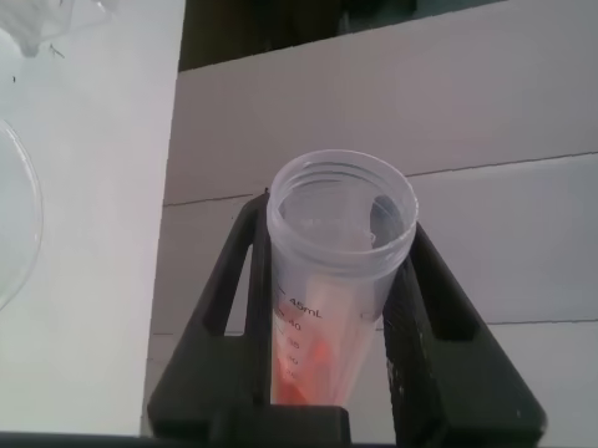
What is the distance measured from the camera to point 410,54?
1.089 metres

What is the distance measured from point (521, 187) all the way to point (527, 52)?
0.342 metres

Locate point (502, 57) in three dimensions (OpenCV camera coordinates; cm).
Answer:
(52.1, -42.5, 104.4)

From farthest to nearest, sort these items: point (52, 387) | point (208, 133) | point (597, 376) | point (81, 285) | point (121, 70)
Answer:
point (208, 133), point (597, 376), point (121, 70), point (81, 285), point (52, 387)

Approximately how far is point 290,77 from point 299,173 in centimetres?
112.0

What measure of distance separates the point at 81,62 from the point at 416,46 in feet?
3.212

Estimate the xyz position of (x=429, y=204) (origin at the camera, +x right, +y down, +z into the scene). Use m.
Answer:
(0.339, -0.050, 1.062)

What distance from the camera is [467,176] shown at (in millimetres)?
1058

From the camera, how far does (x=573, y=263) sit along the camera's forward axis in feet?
3.134

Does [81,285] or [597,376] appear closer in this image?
[81,285]

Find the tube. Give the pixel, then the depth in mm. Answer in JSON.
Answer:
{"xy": [338, 286], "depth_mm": 97}

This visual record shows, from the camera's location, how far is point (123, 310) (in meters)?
0.322

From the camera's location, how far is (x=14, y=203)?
0.239m

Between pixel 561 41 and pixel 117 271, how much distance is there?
3.828ft

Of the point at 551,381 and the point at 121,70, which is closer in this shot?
the point at 121,70

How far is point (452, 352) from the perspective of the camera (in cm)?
7.6

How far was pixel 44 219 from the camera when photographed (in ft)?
0.851

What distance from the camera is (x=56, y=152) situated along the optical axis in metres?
0.275
